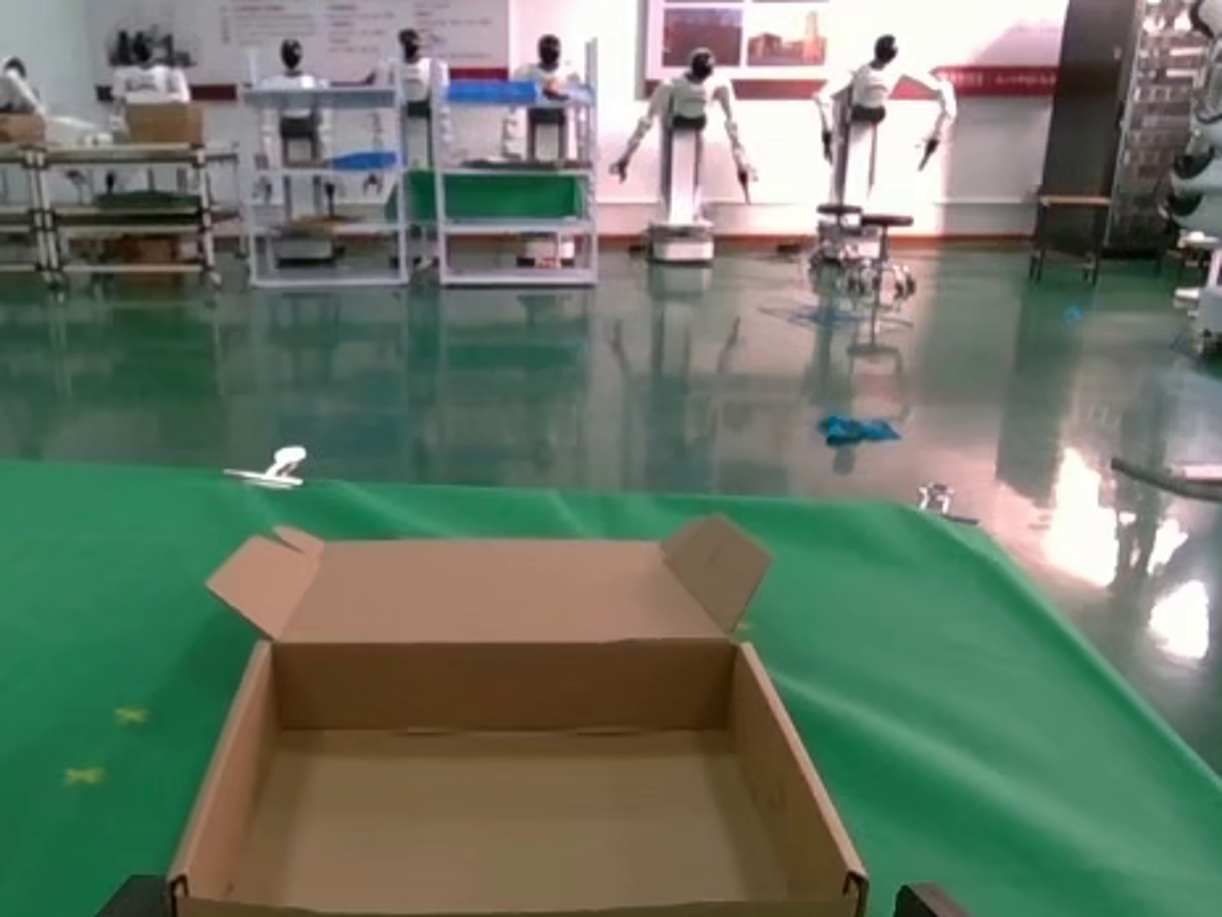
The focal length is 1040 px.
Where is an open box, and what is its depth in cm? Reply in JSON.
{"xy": [522, 773], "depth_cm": 49.2}
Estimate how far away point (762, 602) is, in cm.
66.5
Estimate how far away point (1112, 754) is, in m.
0.51
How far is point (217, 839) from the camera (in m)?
0.40
